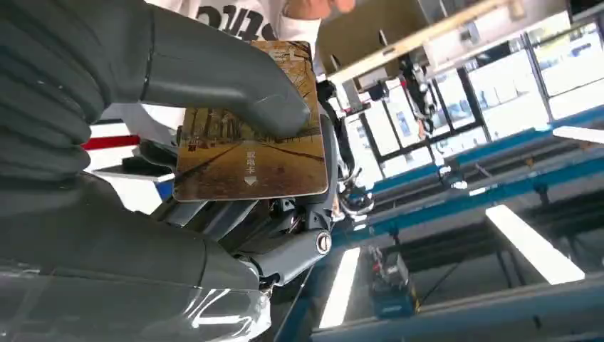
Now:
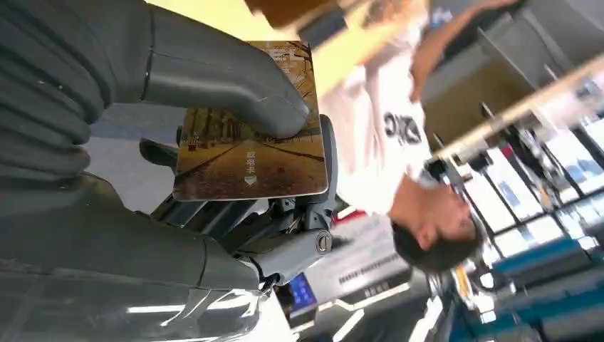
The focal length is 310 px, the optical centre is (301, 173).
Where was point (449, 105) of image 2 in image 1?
[353, 27]
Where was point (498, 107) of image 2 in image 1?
[396, 37]
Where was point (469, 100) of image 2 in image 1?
[372, 25]
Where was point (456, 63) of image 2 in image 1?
out of view
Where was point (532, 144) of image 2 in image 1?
[421, 80]
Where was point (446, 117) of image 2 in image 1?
[349, 40]
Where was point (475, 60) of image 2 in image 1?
out of view
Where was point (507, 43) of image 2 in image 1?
out of view
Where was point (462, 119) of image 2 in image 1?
[362, 44]
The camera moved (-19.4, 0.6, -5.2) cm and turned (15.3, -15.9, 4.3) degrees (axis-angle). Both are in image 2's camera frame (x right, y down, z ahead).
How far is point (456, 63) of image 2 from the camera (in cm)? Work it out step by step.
Same point in image 1: out of view, so can't triangulate
Estimated depth ~ 277.2 cm
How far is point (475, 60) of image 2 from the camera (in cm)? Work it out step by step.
Same point in image 1: out of view, so can't triangulate
Estimated depth ~ 268.7 cm
